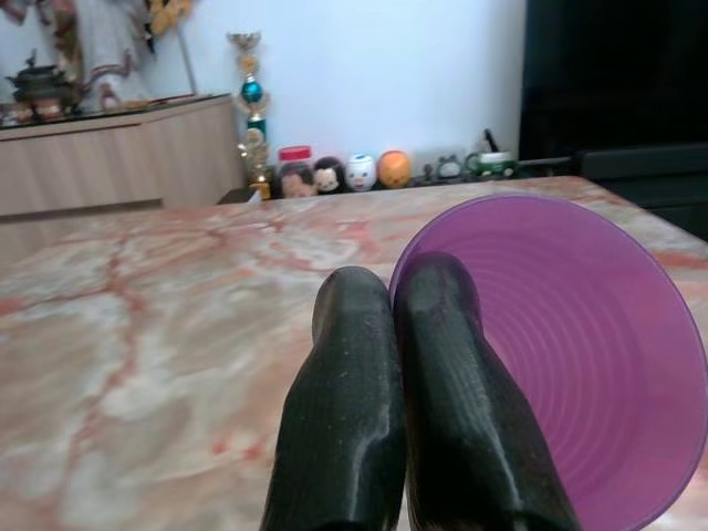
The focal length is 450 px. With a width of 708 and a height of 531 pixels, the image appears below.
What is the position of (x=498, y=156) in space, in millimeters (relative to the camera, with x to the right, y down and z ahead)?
(421, -328, 1342)

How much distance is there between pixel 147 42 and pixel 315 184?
0.633 m

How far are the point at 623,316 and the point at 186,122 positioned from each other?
1.069 meters

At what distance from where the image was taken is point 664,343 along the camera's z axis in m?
0.110

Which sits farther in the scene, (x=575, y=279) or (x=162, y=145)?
(x=162, y=145)

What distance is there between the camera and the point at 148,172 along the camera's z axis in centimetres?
88.6

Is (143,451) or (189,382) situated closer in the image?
(143,451)

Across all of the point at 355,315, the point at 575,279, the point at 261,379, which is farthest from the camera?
the point at 261,379

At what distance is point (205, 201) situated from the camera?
1082 mm

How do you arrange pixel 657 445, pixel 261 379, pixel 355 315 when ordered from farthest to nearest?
pixel 261 379 > pixel 657 445 > pixel 355 315

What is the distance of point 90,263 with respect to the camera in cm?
60.9

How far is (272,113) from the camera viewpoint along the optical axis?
4.510 feet

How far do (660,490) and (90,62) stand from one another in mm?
1325

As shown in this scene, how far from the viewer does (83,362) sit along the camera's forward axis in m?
0.384

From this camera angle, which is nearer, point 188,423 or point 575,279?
point 575,279

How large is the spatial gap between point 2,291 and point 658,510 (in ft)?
2.209

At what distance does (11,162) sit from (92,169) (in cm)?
15.7

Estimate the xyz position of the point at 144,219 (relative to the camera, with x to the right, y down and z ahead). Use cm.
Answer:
(-36.7, -8.1, 77.3)

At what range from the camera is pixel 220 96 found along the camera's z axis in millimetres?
1259

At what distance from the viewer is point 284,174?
130.3 cm

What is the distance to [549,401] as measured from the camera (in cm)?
13.1

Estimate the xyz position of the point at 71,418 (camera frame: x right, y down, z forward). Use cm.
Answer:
(-20.4, 10.9, 32.0)

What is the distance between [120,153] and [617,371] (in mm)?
955
